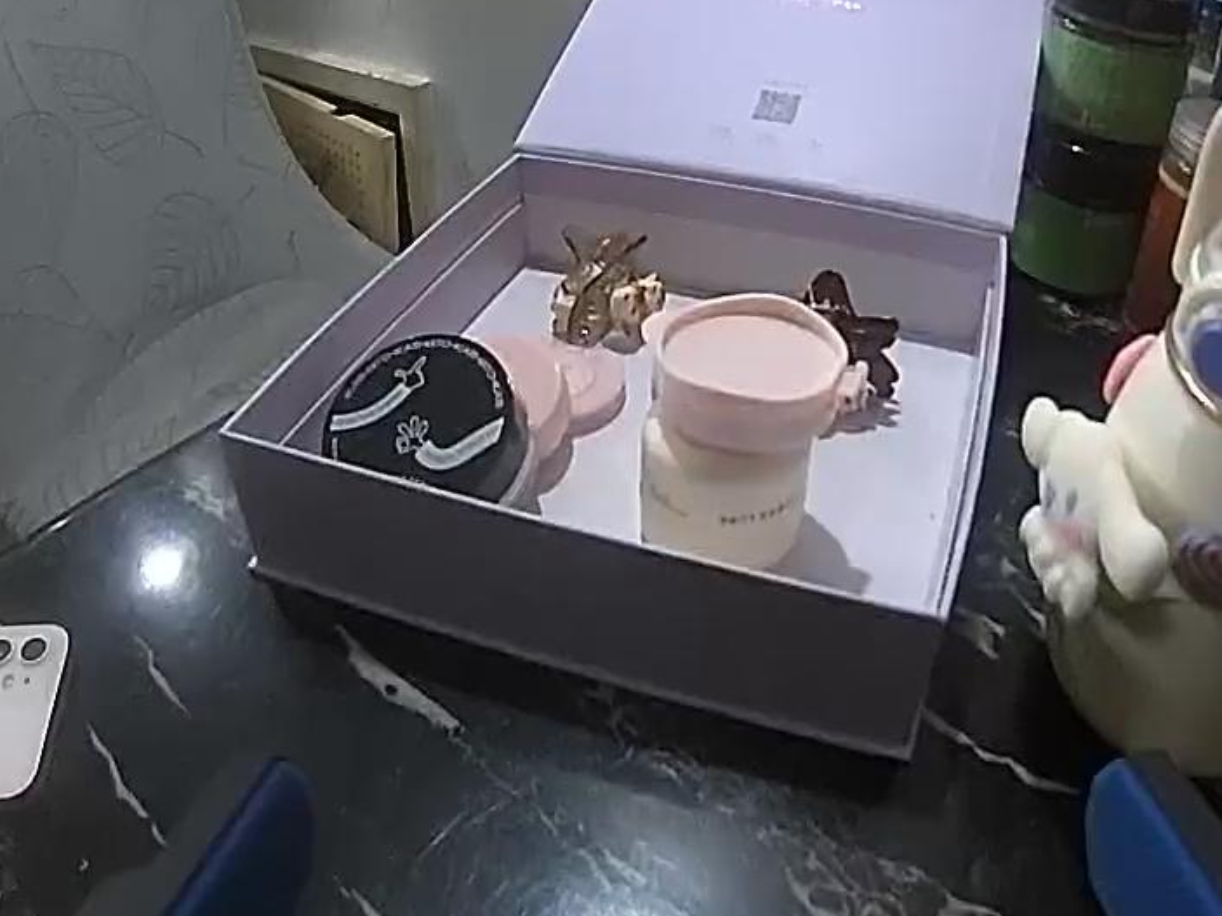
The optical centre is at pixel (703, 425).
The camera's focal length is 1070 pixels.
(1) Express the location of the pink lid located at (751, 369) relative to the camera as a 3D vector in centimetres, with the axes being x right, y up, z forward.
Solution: [1.6, 2.8, 31.4]
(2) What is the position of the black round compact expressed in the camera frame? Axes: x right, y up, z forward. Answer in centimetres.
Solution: [-8.8, 1.7, 33.4]
